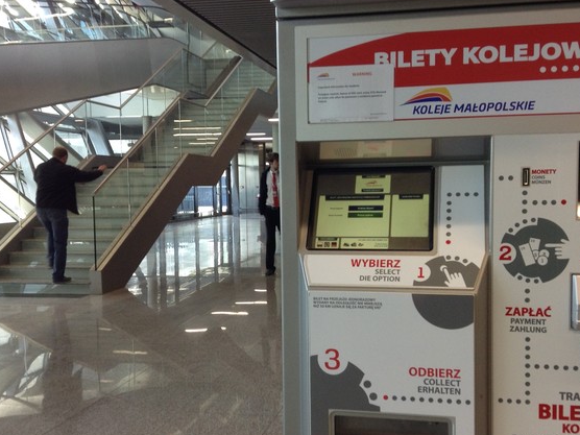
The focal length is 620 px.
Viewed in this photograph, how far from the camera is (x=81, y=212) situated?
29.0ft

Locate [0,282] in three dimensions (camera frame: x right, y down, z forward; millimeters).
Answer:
(-3626, 814, 7948)

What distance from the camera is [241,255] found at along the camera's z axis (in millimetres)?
11617

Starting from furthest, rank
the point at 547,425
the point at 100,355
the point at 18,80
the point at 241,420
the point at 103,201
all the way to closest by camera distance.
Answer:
1. the point at 18,80
2. the point at 103,201
3. the point at 100,355
4. the point at 241,420
5. the point at 547,425

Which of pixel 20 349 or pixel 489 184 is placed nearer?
pixel 489 184

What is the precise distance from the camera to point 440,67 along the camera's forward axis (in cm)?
203

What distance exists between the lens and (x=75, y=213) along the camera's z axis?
8067 mm

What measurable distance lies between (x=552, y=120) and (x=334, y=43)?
0.74 meters

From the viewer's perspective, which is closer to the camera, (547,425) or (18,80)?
(547,425)

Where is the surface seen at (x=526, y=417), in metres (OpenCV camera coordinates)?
(0.78, 0.66, 2.01)

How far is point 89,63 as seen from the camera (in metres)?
14.6

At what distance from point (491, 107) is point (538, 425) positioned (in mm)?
1046

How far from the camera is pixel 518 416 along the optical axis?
6.63 feet

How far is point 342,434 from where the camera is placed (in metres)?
2.16

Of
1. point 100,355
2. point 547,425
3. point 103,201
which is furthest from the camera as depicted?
point 103,201

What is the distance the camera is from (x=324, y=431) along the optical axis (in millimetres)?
2127

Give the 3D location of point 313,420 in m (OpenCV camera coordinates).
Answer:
(0.08, 0.70, 2.13)

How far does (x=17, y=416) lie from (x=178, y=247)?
9.75 meters

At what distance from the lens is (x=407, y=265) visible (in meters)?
2.05

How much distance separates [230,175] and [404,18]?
28.7 metres

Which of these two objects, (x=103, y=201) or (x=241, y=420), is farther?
(x=103, y=201)

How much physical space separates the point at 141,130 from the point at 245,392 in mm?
7049

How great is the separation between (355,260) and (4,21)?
13.1m
